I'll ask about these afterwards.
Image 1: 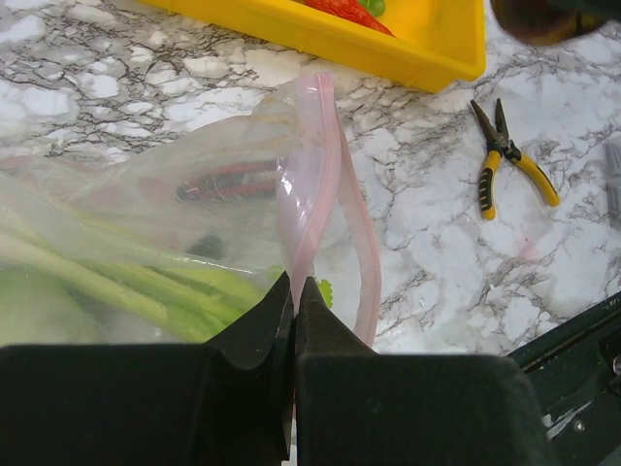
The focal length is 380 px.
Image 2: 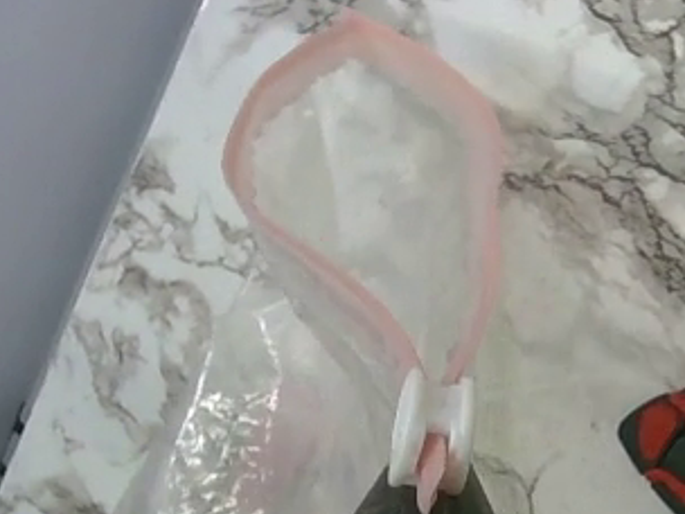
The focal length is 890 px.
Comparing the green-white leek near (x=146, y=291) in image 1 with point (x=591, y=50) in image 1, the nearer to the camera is the green-white leek near (x=146, y=291) in image 1.
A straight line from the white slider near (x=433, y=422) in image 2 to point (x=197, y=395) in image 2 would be 0.310 meters long.
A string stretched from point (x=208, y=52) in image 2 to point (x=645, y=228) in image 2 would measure 0.272 meters.
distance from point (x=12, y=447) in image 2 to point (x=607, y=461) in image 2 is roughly 0.410 meters
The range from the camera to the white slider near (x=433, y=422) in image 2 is 0.130 meters.
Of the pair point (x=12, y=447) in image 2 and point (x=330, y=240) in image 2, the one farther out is point (x=12, y=447) in image 2.
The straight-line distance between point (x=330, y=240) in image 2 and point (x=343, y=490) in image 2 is 0.103 meters.
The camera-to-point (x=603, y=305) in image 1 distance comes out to 0.472 meters.
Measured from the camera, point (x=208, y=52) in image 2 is 0.482 meters away.
